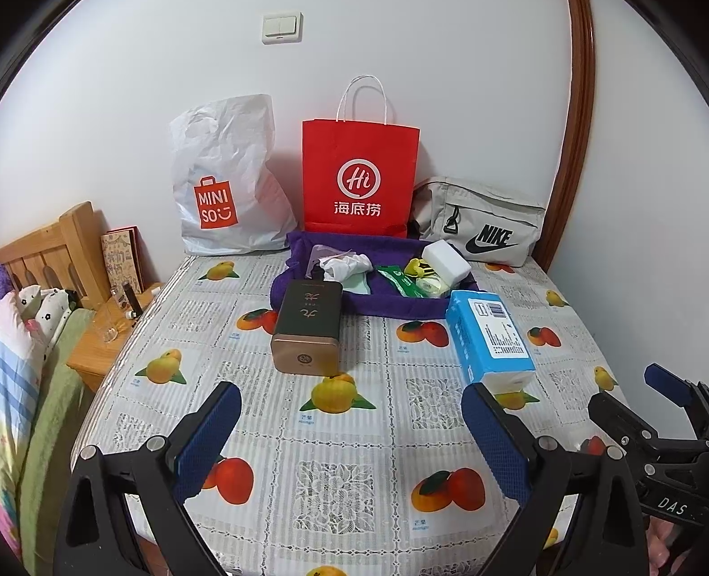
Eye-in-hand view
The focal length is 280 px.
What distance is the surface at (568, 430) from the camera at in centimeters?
about 26.5 cm
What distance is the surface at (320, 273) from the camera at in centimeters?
about 49.8 cm
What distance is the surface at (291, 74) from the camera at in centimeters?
about 48.1 cm
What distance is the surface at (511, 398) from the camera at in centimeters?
about 31.9 cm
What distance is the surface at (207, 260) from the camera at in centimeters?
about 53.4 cm
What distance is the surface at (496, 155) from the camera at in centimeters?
about 60.9 cm
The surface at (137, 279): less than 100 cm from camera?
yes
